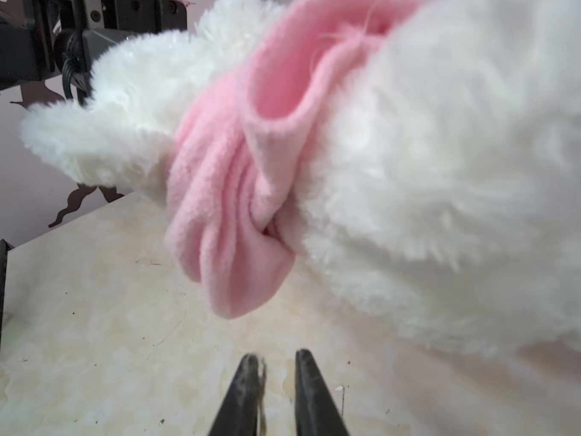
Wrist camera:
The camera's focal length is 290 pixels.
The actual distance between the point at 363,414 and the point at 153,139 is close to 22.2 cm.
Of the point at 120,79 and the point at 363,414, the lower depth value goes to the point at 120,79.
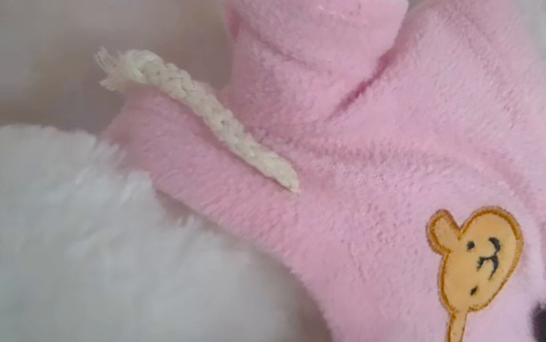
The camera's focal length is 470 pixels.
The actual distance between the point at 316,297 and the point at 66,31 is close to 16.0 cm.
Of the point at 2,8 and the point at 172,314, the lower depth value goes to the point at 172,314.
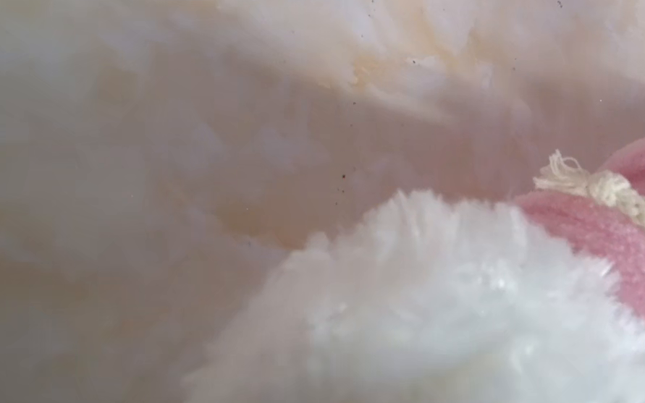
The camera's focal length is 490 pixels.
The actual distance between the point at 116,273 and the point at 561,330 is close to 10.7 cm.
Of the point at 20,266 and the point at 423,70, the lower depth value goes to the point at 20,266.
